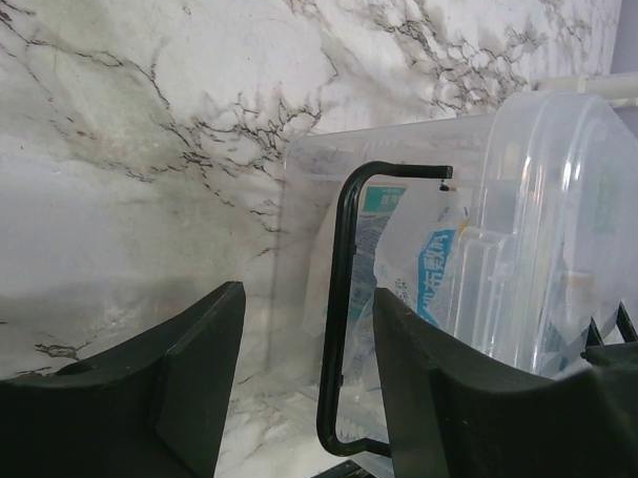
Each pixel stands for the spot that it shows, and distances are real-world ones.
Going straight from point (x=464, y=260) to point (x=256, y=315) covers 12.2 centimeters.
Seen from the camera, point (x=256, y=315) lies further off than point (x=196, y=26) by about 4.2 centimeters.
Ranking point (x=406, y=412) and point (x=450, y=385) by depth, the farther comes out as point (x=406, y=412).
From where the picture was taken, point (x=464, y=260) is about 12.6 centimeters away.
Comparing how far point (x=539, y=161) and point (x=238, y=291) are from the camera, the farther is point (x=238, y=291).
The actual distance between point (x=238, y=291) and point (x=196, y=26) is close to 11.3 centimeters.
